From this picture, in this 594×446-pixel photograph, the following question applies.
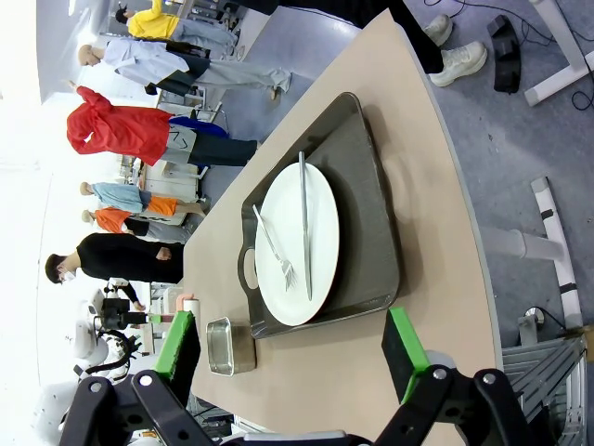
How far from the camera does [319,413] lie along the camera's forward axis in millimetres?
460

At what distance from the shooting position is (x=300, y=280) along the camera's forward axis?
51.8cm

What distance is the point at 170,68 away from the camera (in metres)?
1.920

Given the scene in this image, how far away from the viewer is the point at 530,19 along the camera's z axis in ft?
2.796

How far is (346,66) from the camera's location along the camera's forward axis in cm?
48.1

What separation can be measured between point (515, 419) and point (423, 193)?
0.994 ft

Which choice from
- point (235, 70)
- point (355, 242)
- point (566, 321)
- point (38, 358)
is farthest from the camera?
point (38, 358)

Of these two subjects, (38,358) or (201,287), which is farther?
(38,358)

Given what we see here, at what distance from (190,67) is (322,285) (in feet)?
6.757

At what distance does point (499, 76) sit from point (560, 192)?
0.473 meters

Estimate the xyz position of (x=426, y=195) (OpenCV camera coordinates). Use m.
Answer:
(0.138, -0.037, 0.343)

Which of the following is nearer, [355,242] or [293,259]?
[355,242]

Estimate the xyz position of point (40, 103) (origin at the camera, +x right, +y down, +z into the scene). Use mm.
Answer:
(-3230, -1580, 3113)

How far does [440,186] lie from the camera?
32.8 centimetres

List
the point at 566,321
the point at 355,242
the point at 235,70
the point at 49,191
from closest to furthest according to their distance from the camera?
the point at 355,242, the point at 566,321, the point at 235,70, the point at 49,191

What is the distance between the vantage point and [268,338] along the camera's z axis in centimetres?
62.6

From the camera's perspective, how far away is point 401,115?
0.382 metres

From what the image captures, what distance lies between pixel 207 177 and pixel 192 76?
236.0 cm

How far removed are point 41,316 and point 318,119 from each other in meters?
3.770

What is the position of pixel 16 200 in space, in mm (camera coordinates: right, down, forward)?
(-3215, -336, 2860)

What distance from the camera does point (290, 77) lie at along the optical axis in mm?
2435

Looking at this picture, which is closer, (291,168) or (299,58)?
(291,168)

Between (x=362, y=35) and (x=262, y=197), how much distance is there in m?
0.348
